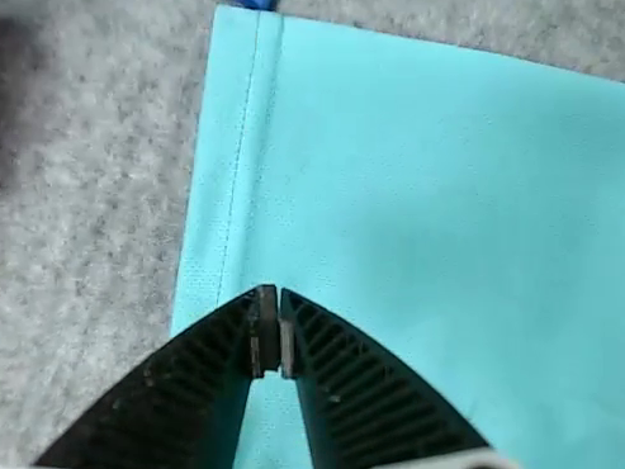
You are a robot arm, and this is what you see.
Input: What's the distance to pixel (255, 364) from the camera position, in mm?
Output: 119mm.
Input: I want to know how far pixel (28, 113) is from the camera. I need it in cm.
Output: 16.8cm.
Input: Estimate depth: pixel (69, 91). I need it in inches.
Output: 6.6in.
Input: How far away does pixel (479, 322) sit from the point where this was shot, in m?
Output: 0.185m.
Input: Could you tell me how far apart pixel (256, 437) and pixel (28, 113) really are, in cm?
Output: 12.0cm.
